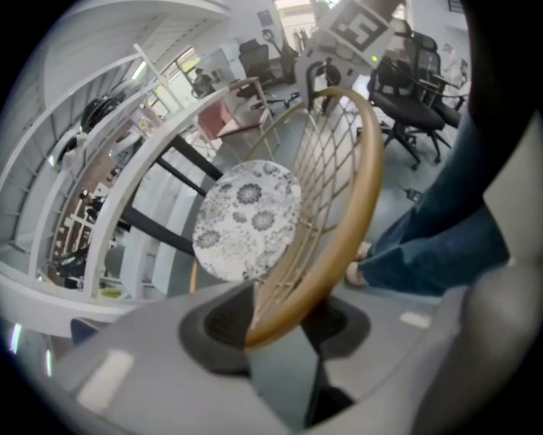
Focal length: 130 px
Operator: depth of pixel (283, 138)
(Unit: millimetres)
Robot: ~1241 millimetres.
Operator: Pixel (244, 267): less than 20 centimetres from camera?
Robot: No.
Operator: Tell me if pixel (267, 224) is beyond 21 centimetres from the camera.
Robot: Yes.
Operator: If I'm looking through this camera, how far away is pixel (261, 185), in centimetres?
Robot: ~41.8 centimetres.
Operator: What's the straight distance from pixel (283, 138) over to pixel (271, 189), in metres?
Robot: ~1.144 metres.
